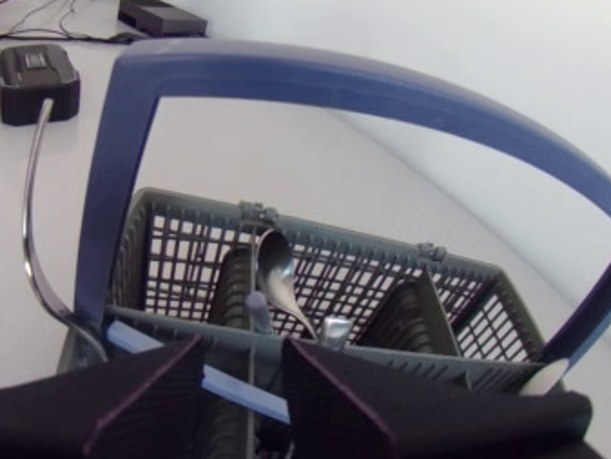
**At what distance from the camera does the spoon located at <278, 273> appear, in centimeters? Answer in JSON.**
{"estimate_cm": 19.4}

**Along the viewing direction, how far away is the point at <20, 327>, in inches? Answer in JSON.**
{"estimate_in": 8.6}

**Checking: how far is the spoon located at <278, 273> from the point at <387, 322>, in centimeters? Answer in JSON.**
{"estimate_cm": 8.1}

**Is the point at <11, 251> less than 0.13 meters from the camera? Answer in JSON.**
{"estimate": false}

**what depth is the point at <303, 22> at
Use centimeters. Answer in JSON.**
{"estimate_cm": 70.8}

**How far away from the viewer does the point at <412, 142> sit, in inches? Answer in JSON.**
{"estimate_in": 24.8}

